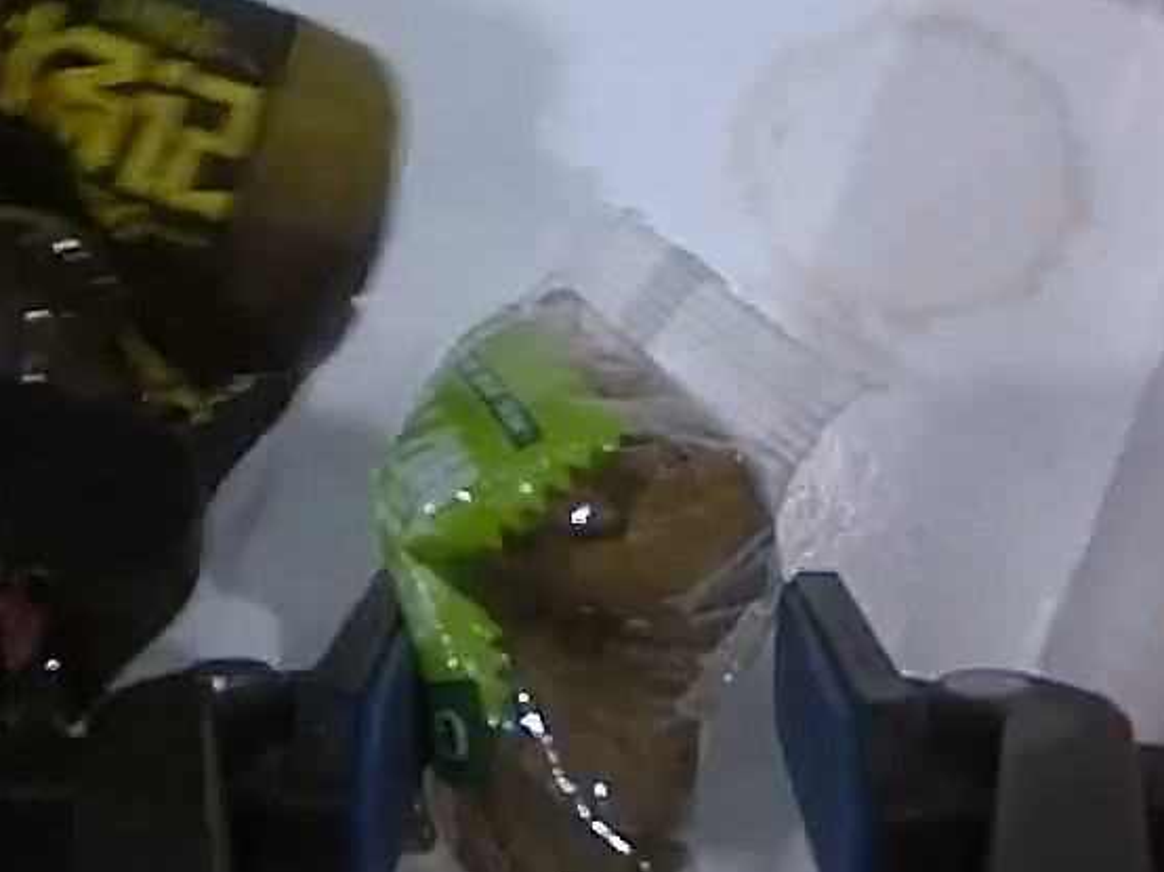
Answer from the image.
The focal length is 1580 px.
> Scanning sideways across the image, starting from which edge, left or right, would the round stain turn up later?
left
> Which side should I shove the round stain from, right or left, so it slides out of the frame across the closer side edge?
left
